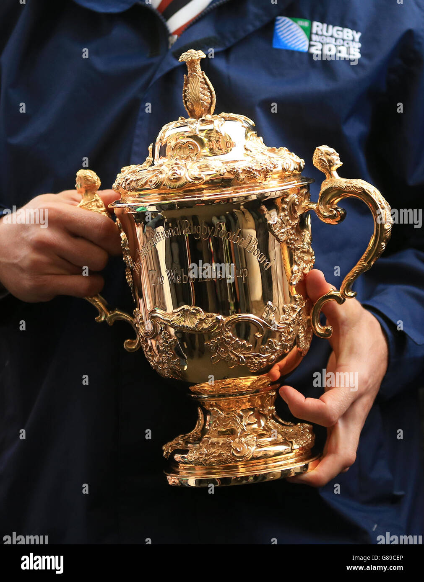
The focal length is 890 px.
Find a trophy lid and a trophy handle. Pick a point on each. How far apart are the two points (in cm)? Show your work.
Trophy lid: at (207, 152), depth: about 76.7 cm
Trophy handle: at (337, 215), depth: about 78.6 cm
Difference in the image plane: about 12.6 cm
Depth difference = 78.6 - 76.7 = 1.9 cm
Straight-line distance = sqrt(difference in the image plane^2 + depth difference^2) = sqrt(12.6^2 + 1.9^2) = 12.7 cm
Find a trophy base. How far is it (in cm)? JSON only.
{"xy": [238, 437], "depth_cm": 80.6}
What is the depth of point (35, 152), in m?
0.943
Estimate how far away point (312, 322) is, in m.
0.809
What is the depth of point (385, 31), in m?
0.927
